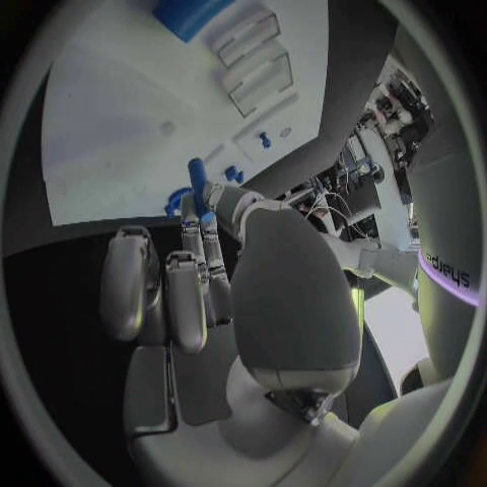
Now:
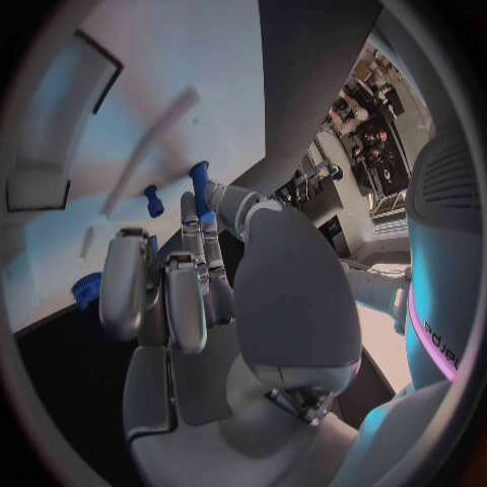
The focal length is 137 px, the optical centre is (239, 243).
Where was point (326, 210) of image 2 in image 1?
[363, 207]
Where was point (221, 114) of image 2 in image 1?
[302, 105]
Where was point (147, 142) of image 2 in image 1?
[274, 109]
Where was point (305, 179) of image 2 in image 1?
[346, 172]
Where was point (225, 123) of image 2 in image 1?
[303, 110]
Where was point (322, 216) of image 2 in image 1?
[359, 212]
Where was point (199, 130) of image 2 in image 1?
[292, 111]
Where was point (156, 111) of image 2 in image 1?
[282, 97]
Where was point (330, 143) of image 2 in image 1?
[373, 141]
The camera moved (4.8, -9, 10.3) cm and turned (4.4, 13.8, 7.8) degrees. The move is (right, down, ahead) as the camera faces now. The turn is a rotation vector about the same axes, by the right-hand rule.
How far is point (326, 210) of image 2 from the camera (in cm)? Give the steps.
Same point in image 1: (363, 207)
Lens distortion: too large to triangulate
Estimated depth ≈ 132.6 cm
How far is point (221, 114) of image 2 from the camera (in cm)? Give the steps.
Same point in image 1: (302, 105)
Lens distortion: too large to triangulate
Estimated depth ≈ 9.0 cm
